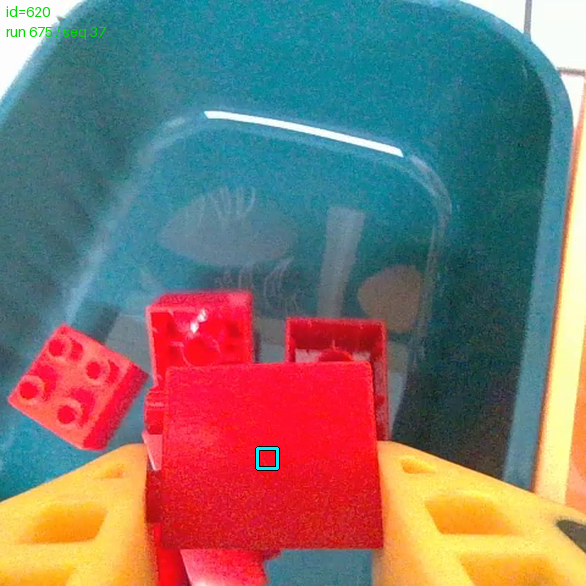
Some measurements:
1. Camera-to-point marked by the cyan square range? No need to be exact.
~8 cm.
